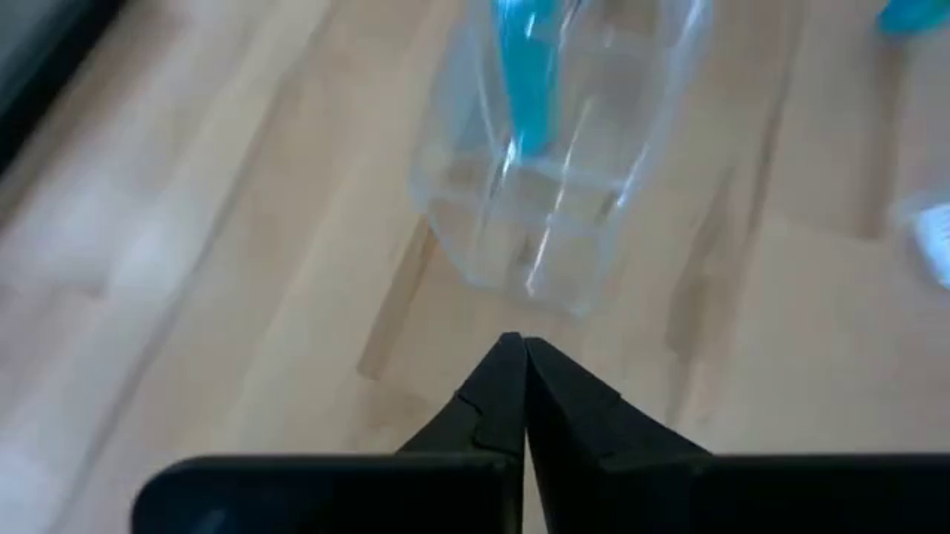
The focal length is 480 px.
The approach-axis offset between the TCP and the blue tube near 536,68 is 8.4 cm.
In the end effector frame, the vertical misalignment between the approach axis and the blue tube near 536,68 is 6.5 cm up.
The left-right offset of the blue tube near 536,68 with respect to the end effector is 0.9 cm right.
